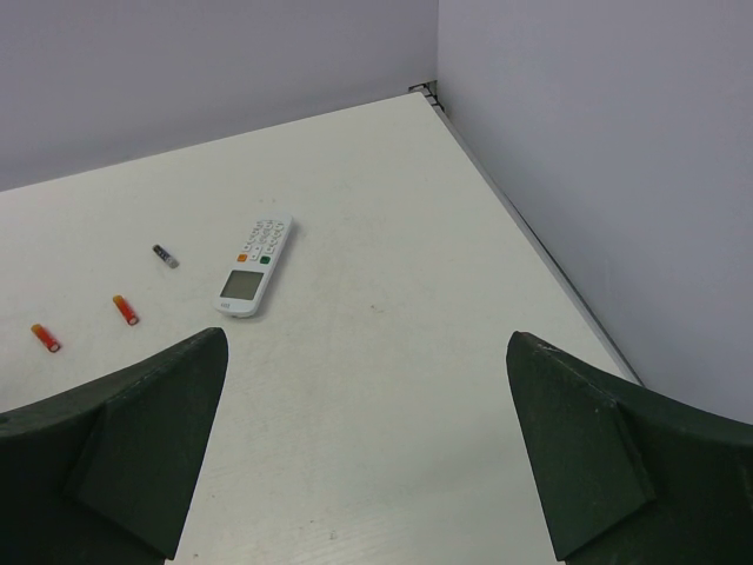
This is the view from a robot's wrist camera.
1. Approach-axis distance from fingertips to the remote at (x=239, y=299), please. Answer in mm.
About 201 millimetres.
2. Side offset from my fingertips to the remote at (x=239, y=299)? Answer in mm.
Around 131 millimetres left.
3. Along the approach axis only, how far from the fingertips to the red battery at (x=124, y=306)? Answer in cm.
Approx. 21.0 centimetres.
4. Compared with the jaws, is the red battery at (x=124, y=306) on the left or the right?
Left, as far as I can tell.
